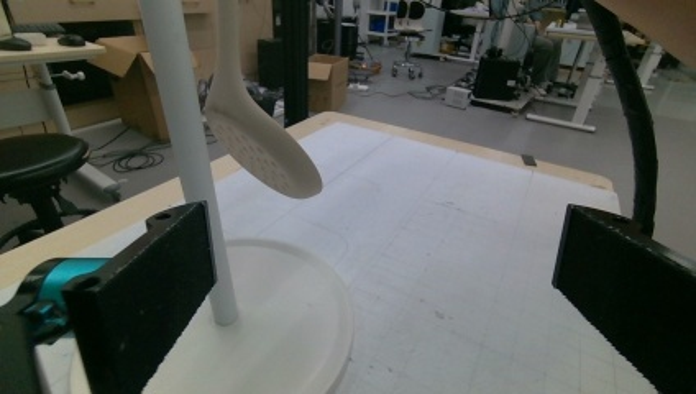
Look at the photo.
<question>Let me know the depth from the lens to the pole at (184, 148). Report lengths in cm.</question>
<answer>The pole at (184, 148) has a depth from the camera of 20.3 centimetres.</answer>
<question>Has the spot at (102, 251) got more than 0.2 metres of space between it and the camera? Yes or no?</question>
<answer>Yes.</answer>
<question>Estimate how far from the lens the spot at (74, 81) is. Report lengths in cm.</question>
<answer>In camera coordinates, the spot at (74, 81) has a depth of 216.8 centimetres.</answer>
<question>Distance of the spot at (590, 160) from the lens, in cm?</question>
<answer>Relative to the camera, the spot at (590, 160) sits at a depth of 226.8 centimetres.</answer>
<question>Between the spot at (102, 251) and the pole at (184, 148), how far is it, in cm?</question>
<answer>Straight-line distance, the pole at (184, 148) to the spot at (102, 251): 24.2 centimetres.</answer>
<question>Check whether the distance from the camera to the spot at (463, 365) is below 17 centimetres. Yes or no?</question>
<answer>No.</answer>
